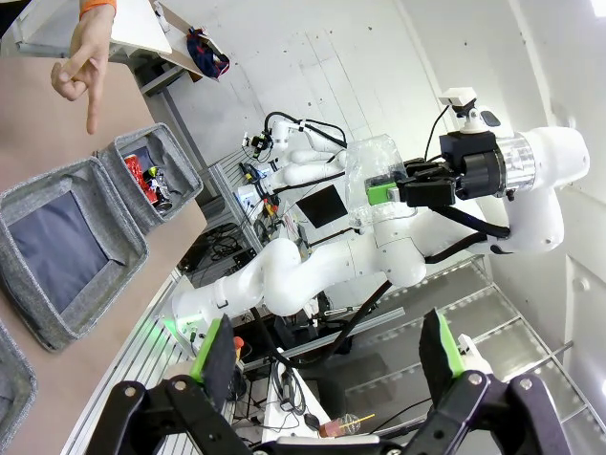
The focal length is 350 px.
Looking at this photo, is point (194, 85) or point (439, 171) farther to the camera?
point (194, 85)

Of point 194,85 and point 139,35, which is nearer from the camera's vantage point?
point 139,35

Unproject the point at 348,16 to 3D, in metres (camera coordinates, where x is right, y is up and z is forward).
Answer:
(0.444, 2.104, 3.008)

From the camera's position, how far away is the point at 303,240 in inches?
116.57

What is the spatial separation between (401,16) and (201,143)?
2494mm

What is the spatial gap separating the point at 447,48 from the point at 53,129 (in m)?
3.197

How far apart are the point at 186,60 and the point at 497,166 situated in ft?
7.630

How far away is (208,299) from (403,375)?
271.4cm

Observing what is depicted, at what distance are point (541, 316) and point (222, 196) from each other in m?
3.143

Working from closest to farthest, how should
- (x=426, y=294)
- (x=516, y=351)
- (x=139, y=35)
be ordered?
(x=139, y=35) < (x=516, y=351) < (x=426, y=294)

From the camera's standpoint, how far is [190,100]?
11.015 ft

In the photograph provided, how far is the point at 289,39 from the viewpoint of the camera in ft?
10.200

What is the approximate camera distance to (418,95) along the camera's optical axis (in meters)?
3.293

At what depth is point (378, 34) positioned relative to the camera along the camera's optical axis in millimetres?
3073

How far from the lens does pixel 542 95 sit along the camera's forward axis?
6.056 feet

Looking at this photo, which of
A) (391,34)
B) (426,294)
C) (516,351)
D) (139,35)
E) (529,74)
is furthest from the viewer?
(426,294)

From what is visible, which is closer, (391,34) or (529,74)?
(529,74)

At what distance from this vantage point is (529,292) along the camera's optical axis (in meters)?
2.945

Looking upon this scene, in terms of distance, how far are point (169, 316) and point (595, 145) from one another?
7.793 ft

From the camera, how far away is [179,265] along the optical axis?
223.5cm

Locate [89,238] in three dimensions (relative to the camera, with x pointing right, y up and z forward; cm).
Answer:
(-39.2, -1.9, 55.4)

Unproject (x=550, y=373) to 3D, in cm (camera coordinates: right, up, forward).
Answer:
(226.2, -132.9, 240.2)

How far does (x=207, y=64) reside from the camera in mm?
2397
